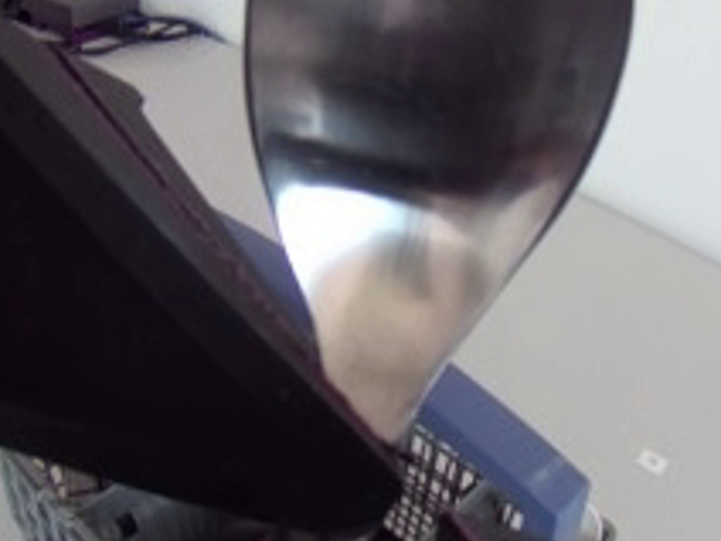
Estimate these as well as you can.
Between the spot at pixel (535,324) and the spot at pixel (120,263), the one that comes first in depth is the spot at pixel (120,263).
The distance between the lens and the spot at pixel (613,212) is 715 millimetres.
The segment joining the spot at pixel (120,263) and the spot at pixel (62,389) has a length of 17 millimetres.
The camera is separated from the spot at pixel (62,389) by 83 millimetres.
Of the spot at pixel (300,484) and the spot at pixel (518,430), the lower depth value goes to the spot at pixel (300,484).
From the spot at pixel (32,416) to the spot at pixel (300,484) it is 32 millimetres.
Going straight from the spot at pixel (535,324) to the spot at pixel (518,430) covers 384 millimetres.
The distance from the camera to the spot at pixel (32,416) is 83 millimetres.
